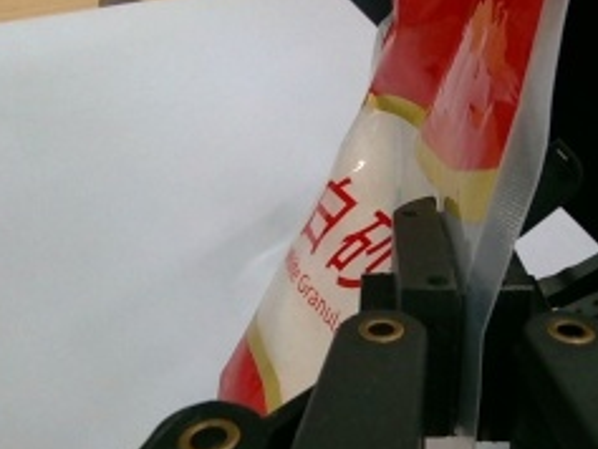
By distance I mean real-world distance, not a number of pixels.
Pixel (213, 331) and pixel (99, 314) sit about 0.059 m from each other.
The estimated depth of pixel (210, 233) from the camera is 0.357 m.
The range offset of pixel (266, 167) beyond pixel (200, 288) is 0.082 m.
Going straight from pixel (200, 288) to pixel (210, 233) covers 0.041 m.
